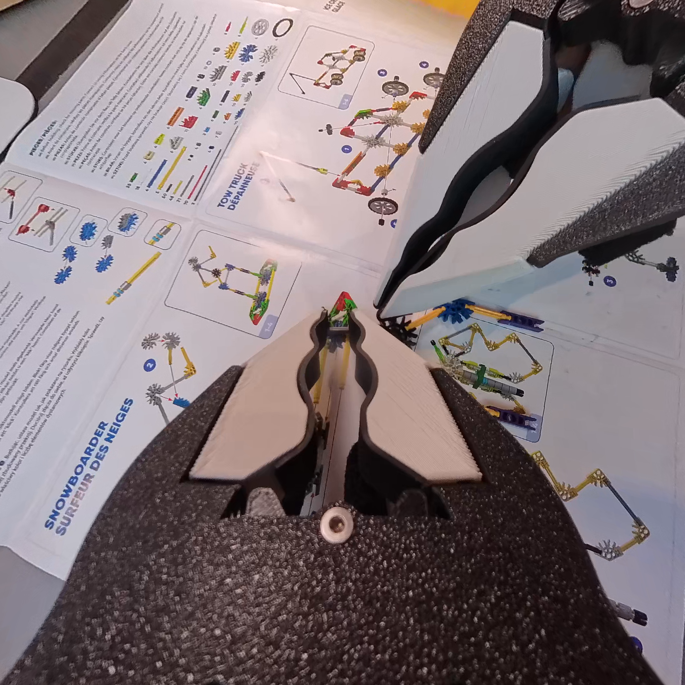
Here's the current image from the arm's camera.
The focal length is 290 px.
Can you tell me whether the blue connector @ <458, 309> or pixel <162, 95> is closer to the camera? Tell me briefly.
It's the blue connector @ <458, 309>.
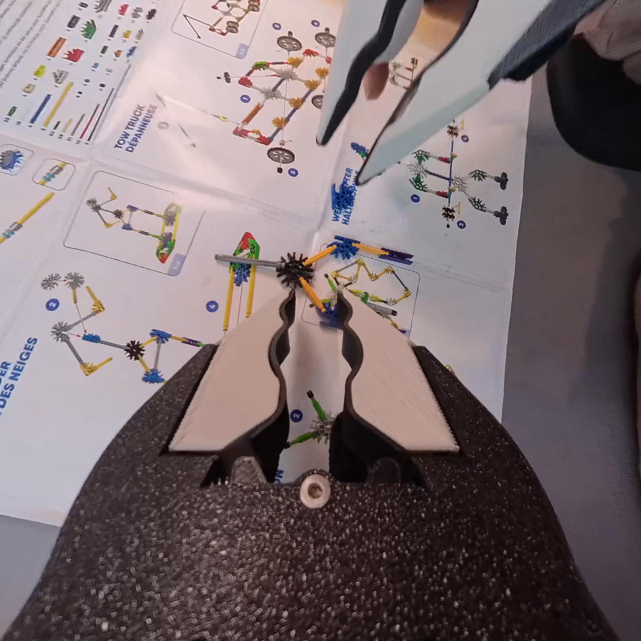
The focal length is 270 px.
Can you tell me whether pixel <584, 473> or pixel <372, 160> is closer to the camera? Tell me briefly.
It's pixel <372, 160>.
